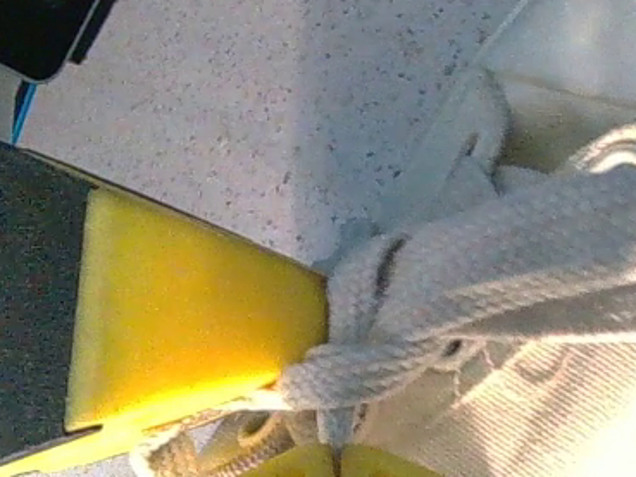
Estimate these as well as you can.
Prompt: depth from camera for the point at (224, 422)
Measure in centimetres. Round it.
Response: 13 cm

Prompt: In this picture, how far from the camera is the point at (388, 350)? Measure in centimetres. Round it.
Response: 10 cm

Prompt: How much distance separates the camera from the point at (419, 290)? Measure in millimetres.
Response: 102 mm

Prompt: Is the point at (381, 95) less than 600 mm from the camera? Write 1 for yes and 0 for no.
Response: 1

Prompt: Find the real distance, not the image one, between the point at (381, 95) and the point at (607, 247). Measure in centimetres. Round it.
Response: 17 cm

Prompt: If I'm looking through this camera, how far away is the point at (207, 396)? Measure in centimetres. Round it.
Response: 10 cm

